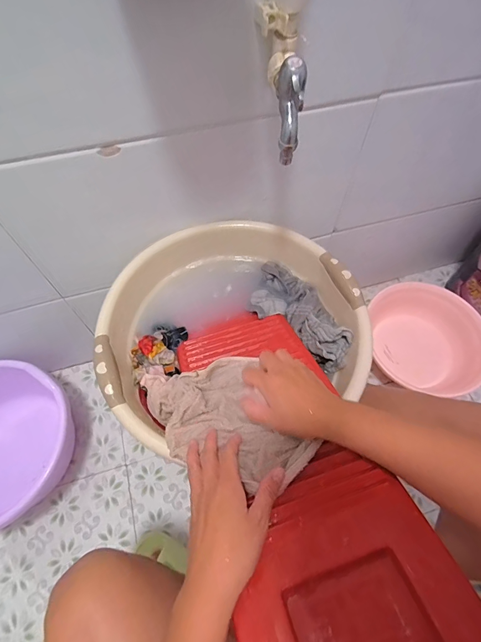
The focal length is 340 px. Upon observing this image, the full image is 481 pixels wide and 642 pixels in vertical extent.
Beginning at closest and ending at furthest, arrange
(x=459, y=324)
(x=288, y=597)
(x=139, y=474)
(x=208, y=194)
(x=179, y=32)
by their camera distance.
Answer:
(x=288, y=597)
(x=179, y=32)
(x=208, y=194)
(x=139, y=474)
(x=459, y=324)

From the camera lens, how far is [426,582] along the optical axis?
0.932 feet

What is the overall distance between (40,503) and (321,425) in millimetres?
773

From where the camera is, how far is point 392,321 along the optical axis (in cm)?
96.9

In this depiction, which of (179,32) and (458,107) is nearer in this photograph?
(179,32)

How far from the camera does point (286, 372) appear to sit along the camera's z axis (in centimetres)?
39.2

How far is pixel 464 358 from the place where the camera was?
3.053 feet

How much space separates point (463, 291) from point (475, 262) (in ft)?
0.278

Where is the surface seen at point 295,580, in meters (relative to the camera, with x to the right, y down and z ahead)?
(0.049, 0.231, 0.301)

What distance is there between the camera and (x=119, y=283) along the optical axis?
1.869 ft

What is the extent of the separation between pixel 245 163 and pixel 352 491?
482mm

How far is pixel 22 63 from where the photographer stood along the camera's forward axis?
1.273 ft

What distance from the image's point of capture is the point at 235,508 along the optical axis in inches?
12.09

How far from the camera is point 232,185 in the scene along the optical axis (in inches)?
22.68

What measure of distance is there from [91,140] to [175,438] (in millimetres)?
408

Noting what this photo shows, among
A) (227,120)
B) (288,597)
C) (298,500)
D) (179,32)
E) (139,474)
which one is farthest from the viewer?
(139,474)

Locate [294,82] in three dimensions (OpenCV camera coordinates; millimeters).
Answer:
(56, -247, 350)

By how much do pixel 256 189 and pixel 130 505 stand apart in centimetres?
74.3

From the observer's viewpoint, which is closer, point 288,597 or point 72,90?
point 288,597

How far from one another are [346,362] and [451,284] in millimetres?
681

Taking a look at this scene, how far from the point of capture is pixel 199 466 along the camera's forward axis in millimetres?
368

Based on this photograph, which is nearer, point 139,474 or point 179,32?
point 179,32

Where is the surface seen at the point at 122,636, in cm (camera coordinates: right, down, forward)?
(-11.6, 31.1, 33.4)
